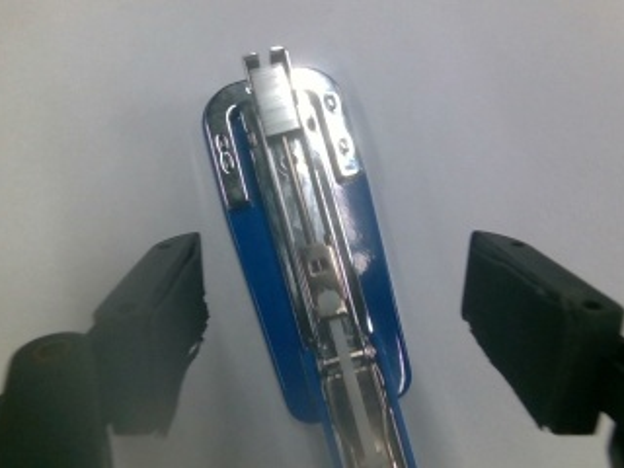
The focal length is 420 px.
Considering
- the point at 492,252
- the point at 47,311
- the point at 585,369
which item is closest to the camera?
the point at 585,369

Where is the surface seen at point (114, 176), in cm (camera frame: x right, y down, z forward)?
(-8.0, -2.3, 16.7)

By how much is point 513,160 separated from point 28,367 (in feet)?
0.574

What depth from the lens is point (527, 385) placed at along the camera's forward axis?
8.0 cm

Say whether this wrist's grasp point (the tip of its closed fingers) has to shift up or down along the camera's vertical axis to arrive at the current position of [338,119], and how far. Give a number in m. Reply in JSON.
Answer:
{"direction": "up", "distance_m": 0.050}

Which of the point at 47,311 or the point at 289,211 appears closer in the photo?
the point at 289,211

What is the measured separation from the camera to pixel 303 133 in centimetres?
14.2

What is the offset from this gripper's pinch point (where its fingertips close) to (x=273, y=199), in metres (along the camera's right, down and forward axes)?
(-0.017, -0.020, 0.031)

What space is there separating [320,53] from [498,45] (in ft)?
0.241

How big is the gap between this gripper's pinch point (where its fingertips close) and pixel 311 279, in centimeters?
2.7

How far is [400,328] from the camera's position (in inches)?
6.21

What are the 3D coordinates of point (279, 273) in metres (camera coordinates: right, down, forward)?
(-0.012, 0.014, 0.150)

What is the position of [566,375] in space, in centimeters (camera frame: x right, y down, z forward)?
(4.2, 2.3, 7.1)

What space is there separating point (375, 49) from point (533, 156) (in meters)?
0.078

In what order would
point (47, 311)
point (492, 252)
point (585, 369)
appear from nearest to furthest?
point (585, 369)
point (492, 252)
point (47, 311)

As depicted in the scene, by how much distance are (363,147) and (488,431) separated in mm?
121

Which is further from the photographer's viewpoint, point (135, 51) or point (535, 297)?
point (135, 51)

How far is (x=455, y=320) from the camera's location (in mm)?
168

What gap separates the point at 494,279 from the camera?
0.089m

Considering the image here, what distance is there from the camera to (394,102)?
0.571 feet

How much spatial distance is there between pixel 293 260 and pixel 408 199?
0.191ft

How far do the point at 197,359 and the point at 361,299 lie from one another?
0.070 metres

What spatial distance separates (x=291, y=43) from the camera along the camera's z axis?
174 millimetres

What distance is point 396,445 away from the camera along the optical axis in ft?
0.434

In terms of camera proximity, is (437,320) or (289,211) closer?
(289,211)

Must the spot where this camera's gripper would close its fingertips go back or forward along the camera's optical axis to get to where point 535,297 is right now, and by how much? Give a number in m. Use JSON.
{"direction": "back", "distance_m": 0.036}

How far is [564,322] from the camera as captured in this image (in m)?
0.070
